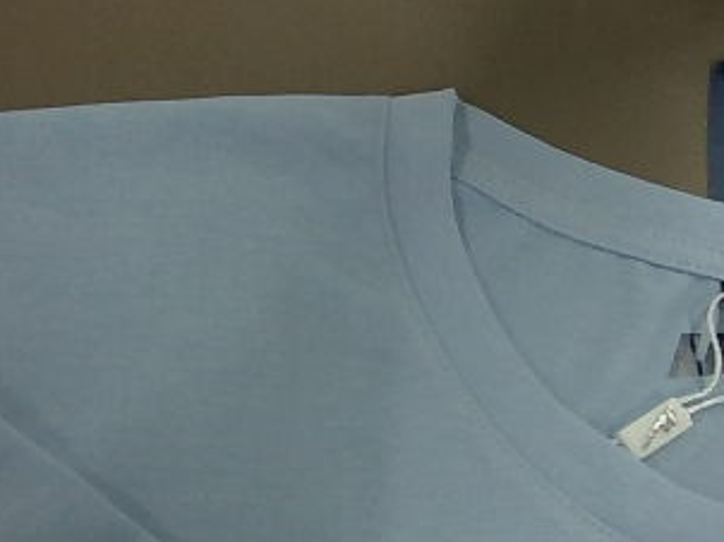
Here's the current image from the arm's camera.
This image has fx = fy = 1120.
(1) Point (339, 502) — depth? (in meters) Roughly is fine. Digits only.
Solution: 0.23
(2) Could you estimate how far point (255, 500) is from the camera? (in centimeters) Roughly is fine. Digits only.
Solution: 23
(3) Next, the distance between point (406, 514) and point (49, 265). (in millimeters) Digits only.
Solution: 95
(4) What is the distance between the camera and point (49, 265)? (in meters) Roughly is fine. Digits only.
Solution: 0.25
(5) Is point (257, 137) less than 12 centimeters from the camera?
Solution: No.
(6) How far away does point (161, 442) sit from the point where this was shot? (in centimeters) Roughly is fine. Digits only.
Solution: 23
